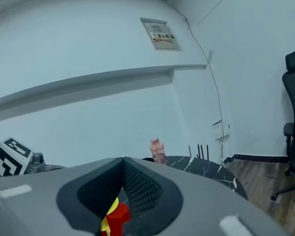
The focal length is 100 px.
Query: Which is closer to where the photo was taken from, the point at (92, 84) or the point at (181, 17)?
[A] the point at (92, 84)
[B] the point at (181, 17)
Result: [A]
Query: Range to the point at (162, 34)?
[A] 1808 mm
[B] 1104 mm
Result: [B]
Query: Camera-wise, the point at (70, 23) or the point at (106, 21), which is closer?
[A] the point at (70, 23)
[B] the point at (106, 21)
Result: [A]
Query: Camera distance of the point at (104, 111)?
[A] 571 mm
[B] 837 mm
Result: [B]
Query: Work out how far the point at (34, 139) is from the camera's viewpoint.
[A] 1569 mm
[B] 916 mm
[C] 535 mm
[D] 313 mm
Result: [C]
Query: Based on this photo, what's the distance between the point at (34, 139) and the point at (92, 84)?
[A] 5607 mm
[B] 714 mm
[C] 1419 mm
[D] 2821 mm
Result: [B]
